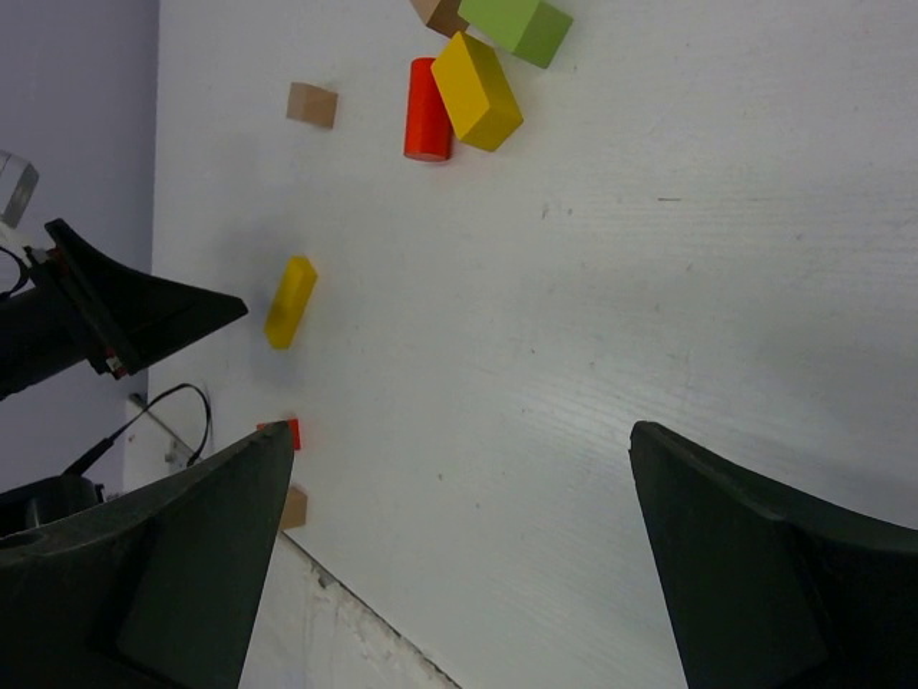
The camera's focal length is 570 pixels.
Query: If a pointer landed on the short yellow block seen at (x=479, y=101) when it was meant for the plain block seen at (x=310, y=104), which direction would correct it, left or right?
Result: left
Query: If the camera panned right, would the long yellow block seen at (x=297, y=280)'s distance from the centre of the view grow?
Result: yes
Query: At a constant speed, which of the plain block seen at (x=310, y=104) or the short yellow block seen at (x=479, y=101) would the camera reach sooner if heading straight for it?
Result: the short yellow block
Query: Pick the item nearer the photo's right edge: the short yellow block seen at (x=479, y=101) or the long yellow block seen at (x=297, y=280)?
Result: the short yellow block
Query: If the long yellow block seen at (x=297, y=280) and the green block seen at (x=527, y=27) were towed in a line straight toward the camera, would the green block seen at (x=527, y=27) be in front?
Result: yes
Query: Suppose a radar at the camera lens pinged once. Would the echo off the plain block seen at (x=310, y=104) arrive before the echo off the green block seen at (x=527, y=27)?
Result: no
